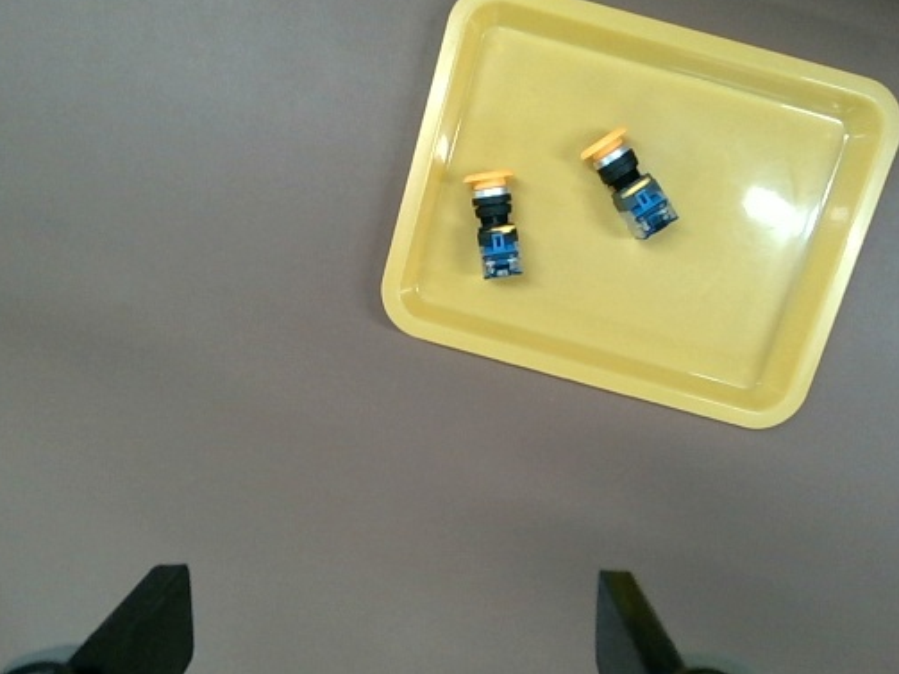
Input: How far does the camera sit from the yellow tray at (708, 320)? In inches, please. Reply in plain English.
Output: Looks like 21.3 in.
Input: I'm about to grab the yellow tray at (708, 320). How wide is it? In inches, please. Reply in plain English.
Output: It measures about 13.2 in.
